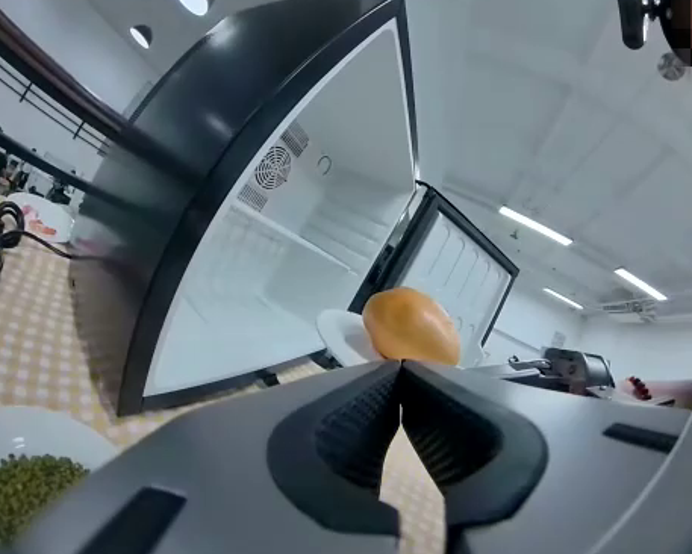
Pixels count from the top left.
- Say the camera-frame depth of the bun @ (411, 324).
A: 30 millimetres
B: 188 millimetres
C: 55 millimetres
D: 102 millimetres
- B
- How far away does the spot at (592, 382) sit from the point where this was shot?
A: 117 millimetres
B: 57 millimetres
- A
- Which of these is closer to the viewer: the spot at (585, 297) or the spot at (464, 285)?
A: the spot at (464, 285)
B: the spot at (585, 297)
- A
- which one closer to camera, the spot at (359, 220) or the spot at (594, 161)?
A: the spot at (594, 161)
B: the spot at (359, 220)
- B
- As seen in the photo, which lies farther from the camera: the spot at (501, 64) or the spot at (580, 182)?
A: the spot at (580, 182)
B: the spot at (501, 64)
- A
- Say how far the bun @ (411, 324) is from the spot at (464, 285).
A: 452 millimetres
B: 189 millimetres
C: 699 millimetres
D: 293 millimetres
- A
